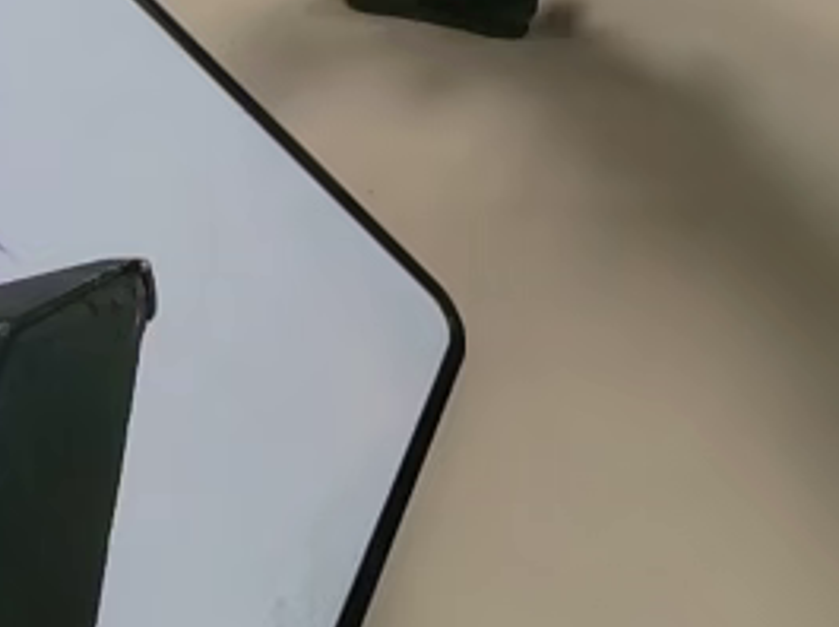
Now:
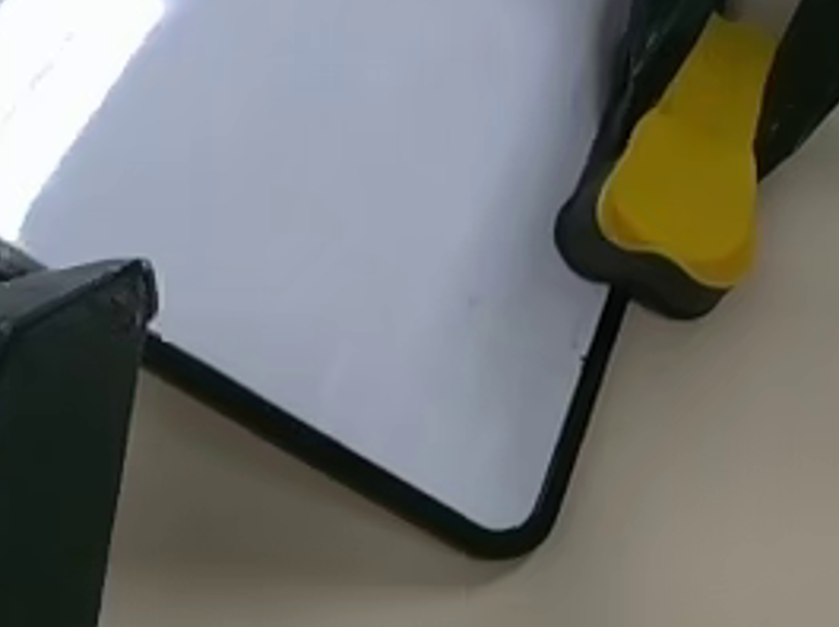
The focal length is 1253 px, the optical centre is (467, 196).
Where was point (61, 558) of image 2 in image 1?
on the gripper
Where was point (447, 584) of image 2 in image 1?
out of view
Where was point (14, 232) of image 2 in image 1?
out of view
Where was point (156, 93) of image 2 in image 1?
out of view
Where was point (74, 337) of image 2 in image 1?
on the gripper
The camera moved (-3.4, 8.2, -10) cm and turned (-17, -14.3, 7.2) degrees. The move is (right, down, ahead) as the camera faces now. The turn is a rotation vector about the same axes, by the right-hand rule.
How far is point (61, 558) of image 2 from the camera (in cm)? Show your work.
Same point in image 1: it moves with the camera, so can't triangulate
Depth: about 8.1 cm
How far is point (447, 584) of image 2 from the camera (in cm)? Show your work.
Same point in image 1: out of view, so can't triangulate
Depth: about 22.1 cm
